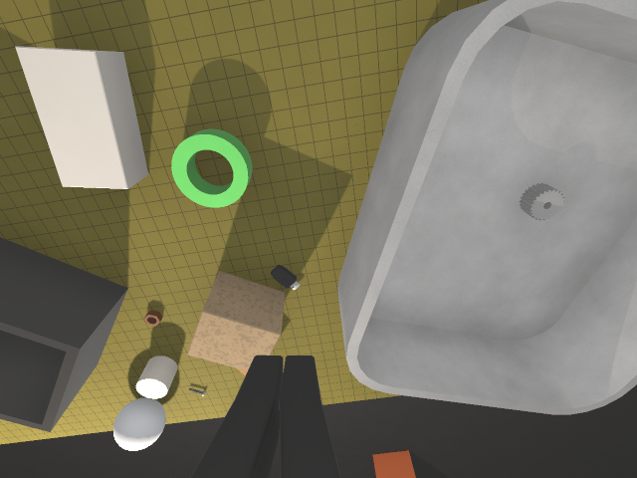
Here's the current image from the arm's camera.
how far left or right do the fingers have to go to be in line with the block at <87, 115> -> left: 4.9 in
Camera-to-bin at <469, 232> range? -> roughly 10.7 in
Which way is point <577, 112> from the gripper, left or right? -> right
How far off is the box at <238, 322> from the hand's fingertips? -> roughly 5.7 in
To aim at the bin at <469, 232>, where should the TCP go, across and up or down? -> right: 5.5 in, up: 0.2 in
From the tips of the fingers, how far forward along the approach axis is the plug? -> roughly 6.7 in
How should I move, left or right, to get my gripper in line with the gear? -> right
